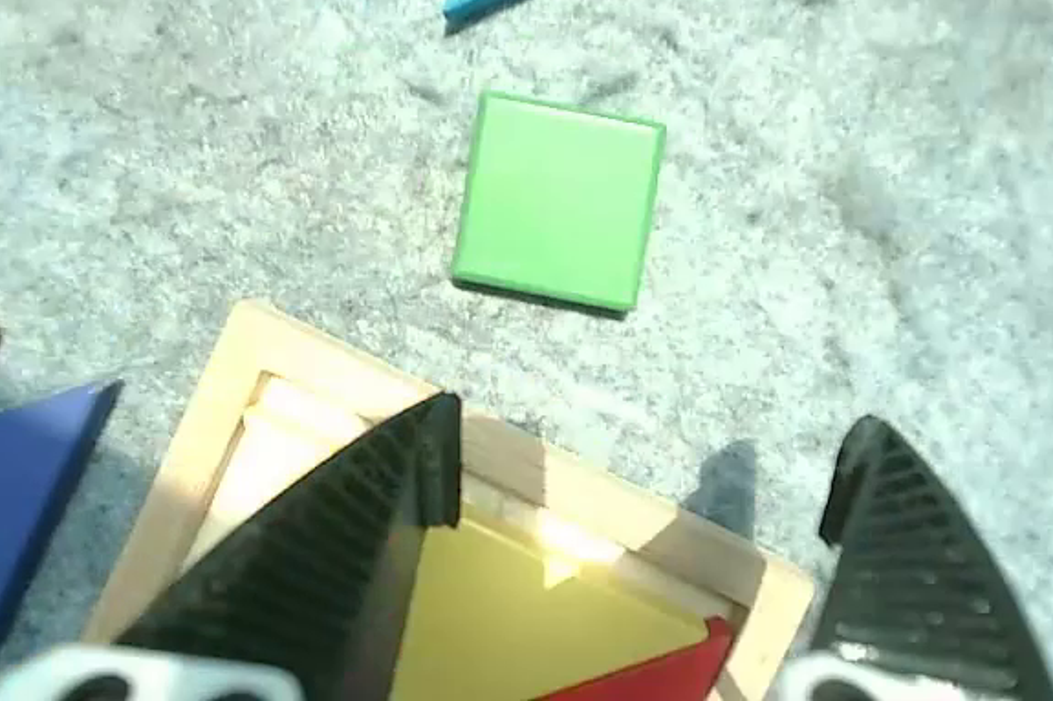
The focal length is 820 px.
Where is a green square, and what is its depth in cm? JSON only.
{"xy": [561, 180], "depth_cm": 15.2}
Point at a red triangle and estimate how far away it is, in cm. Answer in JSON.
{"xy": [683, 674], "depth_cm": 15.1}
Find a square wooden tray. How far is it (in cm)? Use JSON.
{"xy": [277, 376], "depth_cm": 15.8}
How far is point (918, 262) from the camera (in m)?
0.159
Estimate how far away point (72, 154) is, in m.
0.164
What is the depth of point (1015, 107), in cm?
15.8
